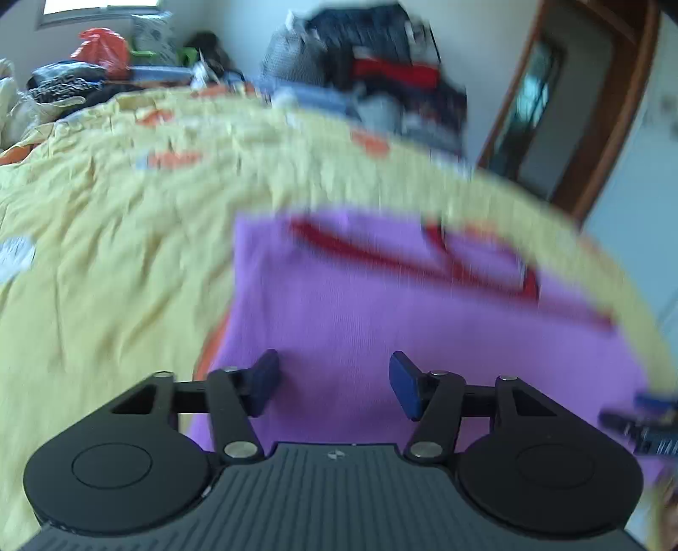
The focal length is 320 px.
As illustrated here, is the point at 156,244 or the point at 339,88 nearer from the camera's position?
the point at 156,244

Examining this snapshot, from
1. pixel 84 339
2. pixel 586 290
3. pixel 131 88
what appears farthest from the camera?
pixel 131 88

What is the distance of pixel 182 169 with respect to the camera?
1.064 feet

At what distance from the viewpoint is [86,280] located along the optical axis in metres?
0.18

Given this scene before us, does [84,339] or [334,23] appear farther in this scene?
[334,23]

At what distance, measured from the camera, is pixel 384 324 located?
215 mm

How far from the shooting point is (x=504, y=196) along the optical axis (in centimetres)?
57.1

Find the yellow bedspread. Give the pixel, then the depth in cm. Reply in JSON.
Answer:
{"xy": [106, 254], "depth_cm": 20.7}

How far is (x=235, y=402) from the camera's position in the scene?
0.258 feet

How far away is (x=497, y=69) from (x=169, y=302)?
2.49 metres

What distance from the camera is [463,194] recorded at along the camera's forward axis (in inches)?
19.71

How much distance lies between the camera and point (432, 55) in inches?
58.06

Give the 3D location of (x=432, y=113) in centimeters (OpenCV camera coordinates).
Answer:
(60.5, -105.2, 169.0)

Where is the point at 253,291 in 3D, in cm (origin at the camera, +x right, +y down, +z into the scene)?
(-5.4, 0.5, 20.7)

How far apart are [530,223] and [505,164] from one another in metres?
3.71

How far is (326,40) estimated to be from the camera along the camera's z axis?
4.736ft

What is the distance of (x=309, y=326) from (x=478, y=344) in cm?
13.3

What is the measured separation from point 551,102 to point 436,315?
159.86 inches

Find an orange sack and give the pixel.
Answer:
[102, 47]
